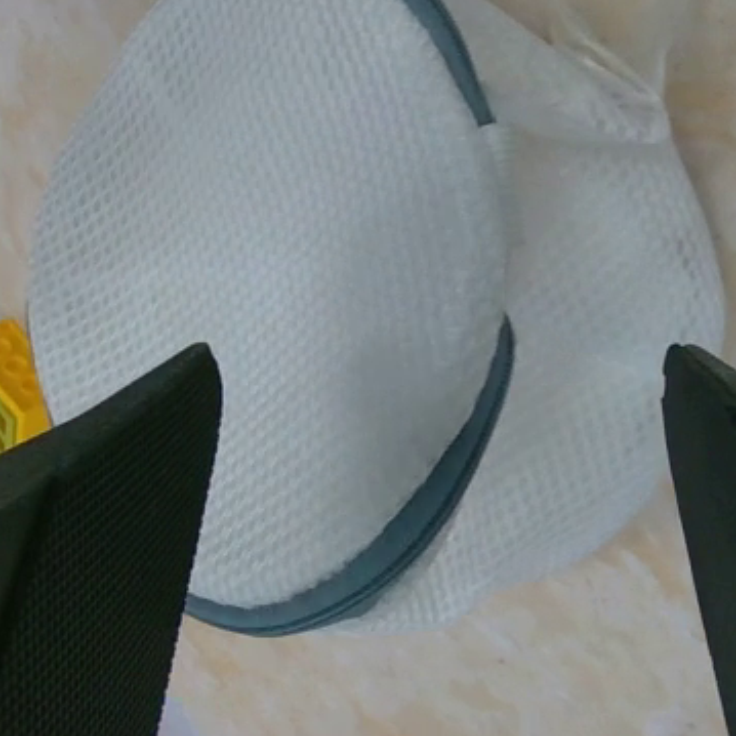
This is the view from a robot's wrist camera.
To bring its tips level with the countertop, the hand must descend 11.0 cm.
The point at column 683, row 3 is 0.0 cm above the countertop.
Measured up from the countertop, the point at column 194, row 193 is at 8.8 cm.
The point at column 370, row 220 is 8.8 cm above the countertop.
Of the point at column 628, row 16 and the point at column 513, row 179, the point at column 628, row 16 is lower.
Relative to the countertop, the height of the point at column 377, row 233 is 8.9 cm.
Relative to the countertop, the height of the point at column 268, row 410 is 10.4 cm.
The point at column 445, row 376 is 9.6 cm above the countertop.
